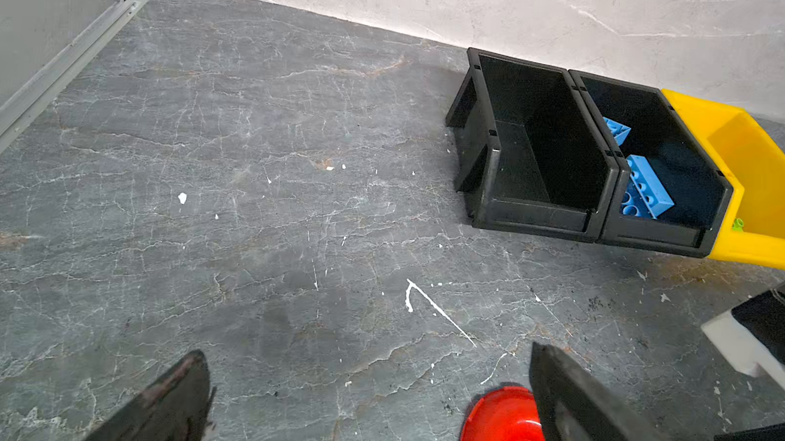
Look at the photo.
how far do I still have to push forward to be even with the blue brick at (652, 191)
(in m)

0.247 m

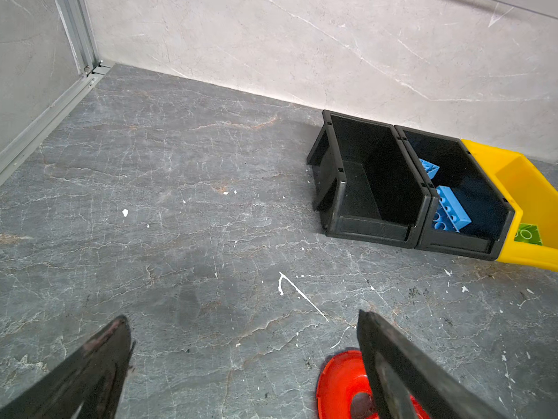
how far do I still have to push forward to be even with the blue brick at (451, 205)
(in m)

0.249 m

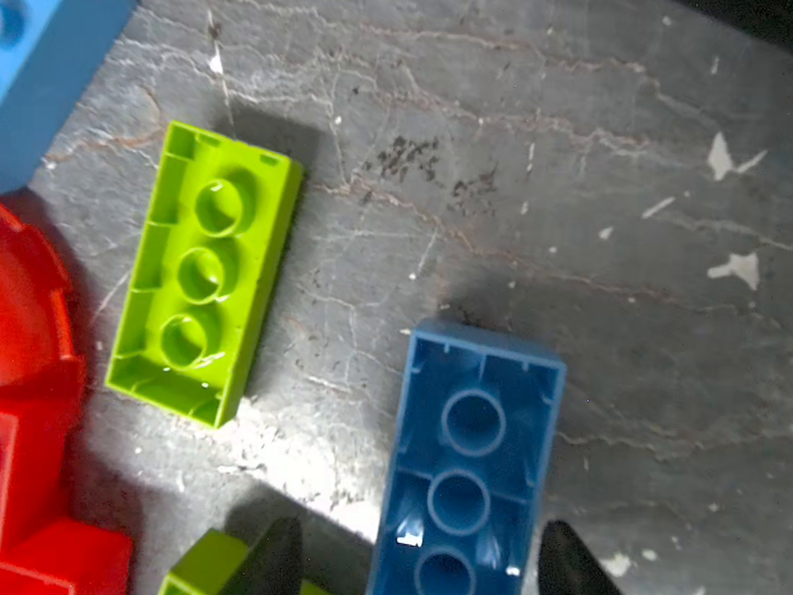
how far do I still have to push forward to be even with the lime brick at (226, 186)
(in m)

0.052 m

